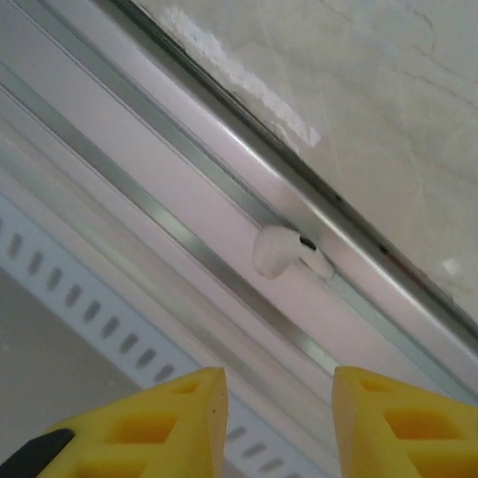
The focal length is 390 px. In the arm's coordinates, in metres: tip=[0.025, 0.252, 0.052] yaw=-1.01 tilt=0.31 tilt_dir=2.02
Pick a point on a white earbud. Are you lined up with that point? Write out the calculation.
White earbud: pixel (280, 246)
Going straight down, the gripper lands at: (316, 294)
Gap right in the picture ≈ -0.011 m
Gap up in the picture ≈ 0.019 m
Picture right, in the arm's axes = (cos(yaw), sin(yaw)) = (cos(-1.01), sin(-1.01)) = (0.532, -0.847)
Picture up, in the arm's axes = (-sin(yaw), cos(yaw)) = (0.847, 0.532)
Move = gap right * picture right + gap up * picture up = -0.011 * (0.532, -0.847) + 0.019 * (0.847, 0.532) = (0.010, 0.019) m
Target = tip + move = (0.025, 0.252) + (0.010, 0.019) = (0.035, 0.271) m
Distance to move = sqrt(0.010^2 + 0.019^2) = 0.021 m
Lined up (within 0.02 m)? 0.021 >= 0.02, so no
